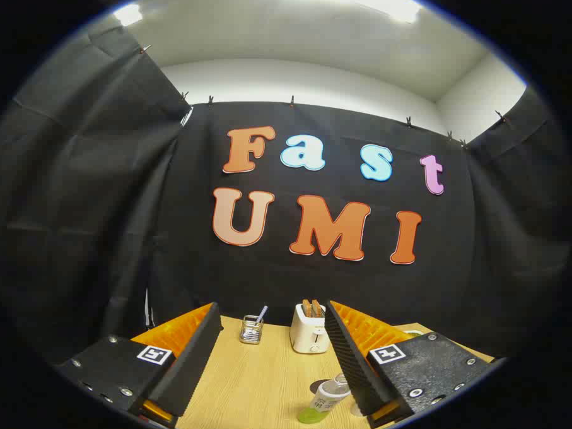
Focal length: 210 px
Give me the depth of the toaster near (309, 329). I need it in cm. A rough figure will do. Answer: 53 centimeters
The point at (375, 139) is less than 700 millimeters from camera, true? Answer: no
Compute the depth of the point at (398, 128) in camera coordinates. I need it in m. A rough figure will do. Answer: 1.20 meters
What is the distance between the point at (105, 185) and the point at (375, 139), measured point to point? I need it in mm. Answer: 1466 millimeters
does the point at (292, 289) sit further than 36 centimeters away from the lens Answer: yes
